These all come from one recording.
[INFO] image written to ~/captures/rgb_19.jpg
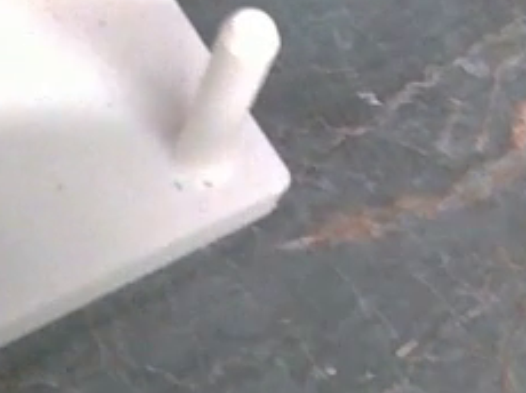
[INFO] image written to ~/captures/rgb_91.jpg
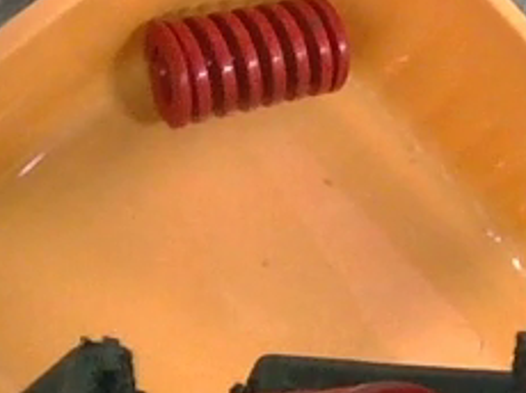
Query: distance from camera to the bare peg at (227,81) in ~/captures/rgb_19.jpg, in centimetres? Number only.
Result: 21.9
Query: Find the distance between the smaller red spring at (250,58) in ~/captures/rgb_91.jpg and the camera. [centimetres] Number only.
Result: 24.0
